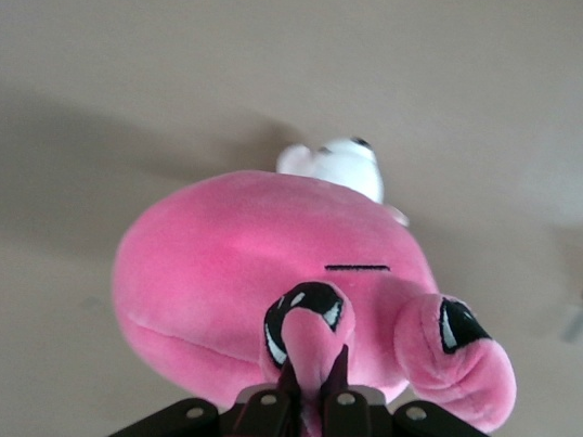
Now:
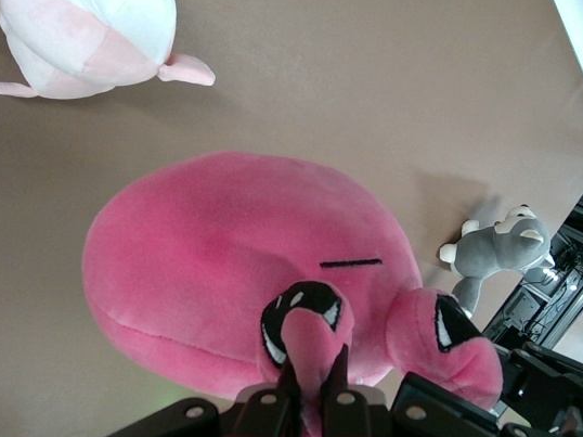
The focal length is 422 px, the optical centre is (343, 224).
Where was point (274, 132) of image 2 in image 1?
[430, 225]
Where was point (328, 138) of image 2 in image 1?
[472, 219]
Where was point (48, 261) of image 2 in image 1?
hidden
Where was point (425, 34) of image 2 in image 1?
[544, 117]
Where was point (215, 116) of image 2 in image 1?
hidden
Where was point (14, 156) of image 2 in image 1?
hidden
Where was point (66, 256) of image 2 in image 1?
hidden
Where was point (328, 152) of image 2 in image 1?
[474, 230]
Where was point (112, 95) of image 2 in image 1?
hidden
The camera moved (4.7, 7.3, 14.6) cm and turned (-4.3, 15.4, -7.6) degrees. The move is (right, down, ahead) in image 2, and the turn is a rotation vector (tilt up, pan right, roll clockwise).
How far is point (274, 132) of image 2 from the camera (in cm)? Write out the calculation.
Match in image 1: (430, 225)
Lens distortion: small
With the camera's turn undone = (430, 225) rotated by (4.3, -15.4, 7.6) degrees = (317, 197)
Disparity in y = 197 - 132 = 65 px
Pixels from centre = 197 - 224 = -27 px
Depth = (focal length × move down - pixels from centre × move ahead) / disparity = (422 × 7.3 - (-27) × 14.6) / 65 = (3080.6 - (-394.2)) / 65 = 3474.8 / 65 = 53.5 cm
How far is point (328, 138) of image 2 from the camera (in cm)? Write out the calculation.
Match in image 1: (472, 219)
Lens distortion: small
With the camera's turn undone = (472, 219) rotated by (4.3, -15.4, 7.6) degrees = (357, 197)
Disparity in y = 197 - 138 = 59 px
Pixels from centre = 197 - 224 = -27 px
Depth = (focal length × move down - pixels from centre × move ahead) / disparity = (422 × 7.3 - (-27) × 14.6) / 59 = (3080.6 - (-394.2)) / 59 = 3474.8 / 59 = 58.9 cm
